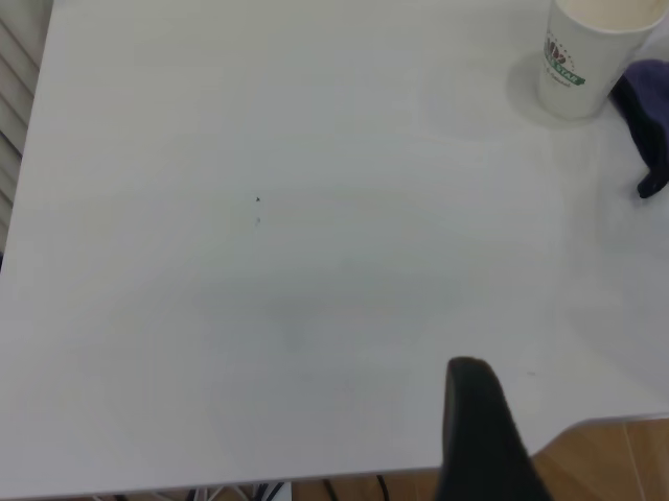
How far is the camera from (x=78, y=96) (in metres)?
0.627

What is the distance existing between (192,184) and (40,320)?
170mm

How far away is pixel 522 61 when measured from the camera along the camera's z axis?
24.04 inches

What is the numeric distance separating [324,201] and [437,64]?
0.183 meters

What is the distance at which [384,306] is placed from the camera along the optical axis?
51.4 centimetres

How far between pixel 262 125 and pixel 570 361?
0.338 meters

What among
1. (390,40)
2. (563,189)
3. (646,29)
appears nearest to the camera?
(646,29)

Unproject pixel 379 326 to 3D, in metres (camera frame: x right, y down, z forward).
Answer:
(0.030, 0.054, 0.507)

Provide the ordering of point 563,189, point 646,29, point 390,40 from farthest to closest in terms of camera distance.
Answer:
point 390,40
point 563,189
point 646,29

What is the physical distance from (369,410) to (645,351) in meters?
0.212

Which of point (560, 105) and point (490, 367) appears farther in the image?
point (560, 105)

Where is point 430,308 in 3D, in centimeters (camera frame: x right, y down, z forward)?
(7.1, 4.0, 51.1)

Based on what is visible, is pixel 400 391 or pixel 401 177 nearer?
pixel 400 391

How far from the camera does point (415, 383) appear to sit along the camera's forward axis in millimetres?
486

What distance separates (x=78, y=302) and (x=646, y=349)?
450mm

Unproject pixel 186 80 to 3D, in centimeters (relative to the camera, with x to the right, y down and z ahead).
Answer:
(-15.1, -17.3, 62.7)

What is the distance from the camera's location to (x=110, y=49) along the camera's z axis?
651mm

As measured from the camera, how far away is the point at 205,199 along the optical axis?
1.862ft

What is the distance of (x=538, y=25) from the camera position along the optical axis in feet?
2.059

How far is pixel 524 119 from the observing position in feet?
1.910

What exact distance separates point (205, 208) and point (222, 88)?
133 millimetres

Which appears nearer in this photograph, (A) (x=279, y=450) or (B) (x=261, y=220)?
(A) (x=279, y=450)

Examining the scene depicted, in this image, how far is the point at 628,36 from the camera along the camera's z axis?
46.8cm
